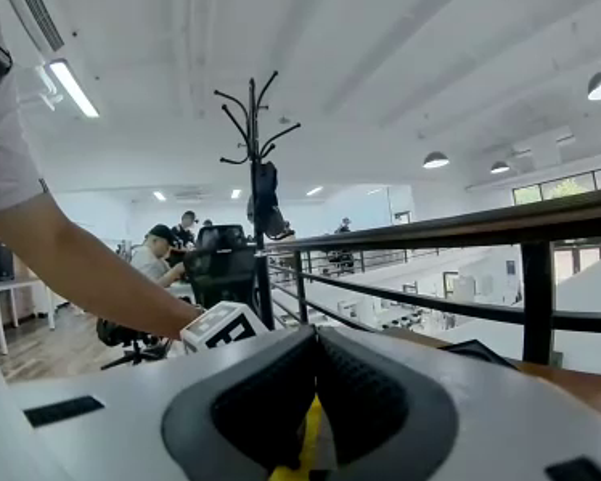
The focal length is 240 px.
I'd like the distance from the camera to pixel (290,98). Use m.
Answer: Approximately 4.250 metres.
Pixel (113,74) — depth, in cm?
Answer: Approximately 261.7 centimetres.
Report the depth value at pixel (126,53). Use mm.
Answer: Approximately 2333 millimetres.
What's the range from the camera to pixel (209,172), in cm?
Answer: Approximately 454.4 centimetres.
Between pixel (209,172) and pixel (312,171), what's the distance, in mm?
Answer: Approximately 2220 millimetres.
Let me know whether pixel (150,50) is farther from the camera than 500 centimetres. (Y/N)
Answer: N.
